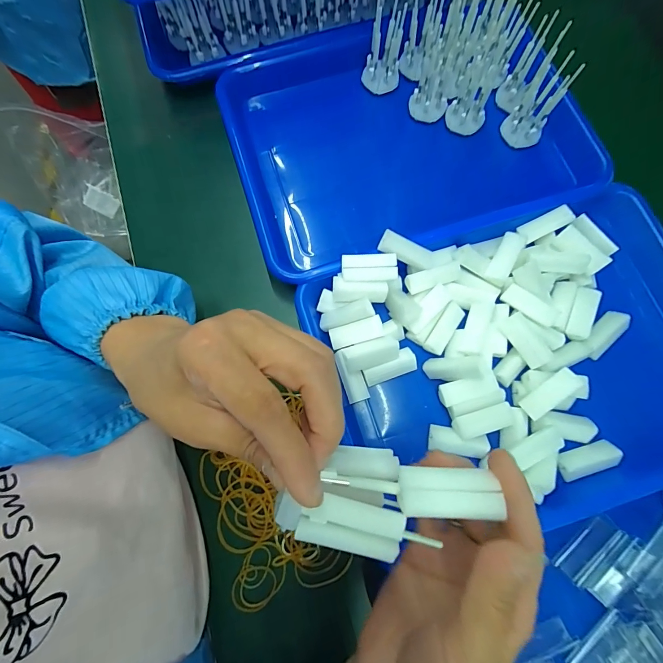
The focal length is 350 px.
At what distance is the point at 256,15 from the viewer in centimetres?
39.8

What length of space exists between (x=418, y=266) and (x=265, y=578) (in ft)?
0.924

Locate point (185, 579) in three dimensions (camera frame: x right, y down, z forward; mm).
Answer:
(-93, 158, 224)

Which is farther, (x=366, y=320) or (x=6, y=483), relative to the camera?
(x=366, y=320)

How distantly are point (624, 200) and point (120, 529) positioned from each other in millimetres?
467

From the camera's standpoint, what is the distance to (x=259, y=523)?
0.921 feet

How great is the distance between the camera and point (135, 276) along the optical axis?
243 millimetres

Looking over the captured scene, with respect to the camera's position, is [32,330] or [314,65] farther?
[314,65]

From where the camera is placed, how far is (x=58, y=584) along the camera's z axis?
0.162 meters

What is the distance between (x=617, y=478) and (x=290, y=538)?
259mm

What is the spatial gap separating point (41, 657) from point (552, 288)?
1.336ft

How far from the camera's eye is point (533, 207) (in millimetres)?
316

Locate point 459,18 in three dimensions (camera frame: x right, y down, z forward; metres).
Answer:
(0.127, -0.312, 0.349)

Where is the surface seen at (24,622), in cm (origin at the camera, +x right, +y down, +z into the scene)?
(-12.8, 12.1, 14.6)

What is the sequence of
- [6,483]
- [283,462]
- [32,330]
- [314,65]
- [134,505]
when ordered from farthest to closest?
[314,65], [32,330], [134,505], [6,483], [283,462]

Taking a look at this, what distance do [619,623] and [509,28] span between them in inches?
20.22

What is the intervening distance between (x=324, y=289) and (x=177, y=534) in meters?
0.210

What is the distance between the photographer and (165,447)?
0.812ft

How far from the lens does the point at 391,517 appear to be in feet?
0.501

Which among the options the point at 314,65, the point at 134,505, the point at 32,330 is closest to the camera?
the point at 134,505

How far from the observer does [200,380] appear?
14.6 centimetres

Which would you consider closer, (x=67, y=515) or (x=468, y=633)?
(x=468, y=633)

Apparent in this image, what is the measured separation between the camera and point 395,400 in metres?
0.305
